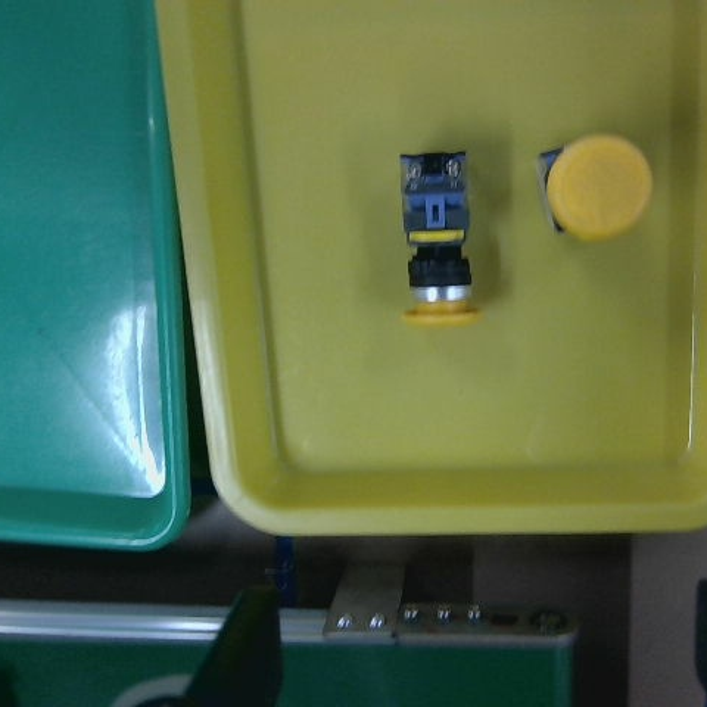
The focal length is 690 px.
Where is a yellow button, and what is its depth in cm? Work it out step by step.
Pixel: (598, 177)
Edge pixels: (547, 187), (651, 187)
Size in the image = 651 - 547 = 104 px
Real size: about 3.8 cm
Depth = focal length * real size / size in the image = 690 * 3.8 / 104 = 25.2 cm
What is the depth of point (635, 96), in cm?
31.4
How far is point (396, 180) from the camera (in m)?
0.329
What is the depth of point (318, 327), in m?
0.347
